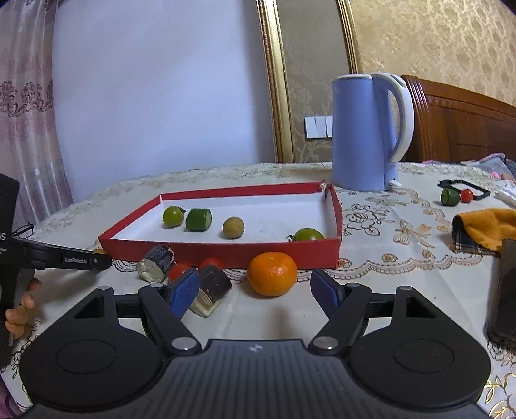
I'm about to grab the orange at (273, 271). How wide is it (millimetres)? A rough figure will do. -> 43 mm.
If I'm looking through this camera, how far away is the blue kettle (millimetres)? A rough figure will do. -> 407 mm.
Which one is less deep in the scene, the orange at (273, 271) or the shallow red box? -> The orange.
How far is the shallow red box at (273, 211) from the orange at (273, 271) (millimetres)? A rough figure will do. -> 191 mm.
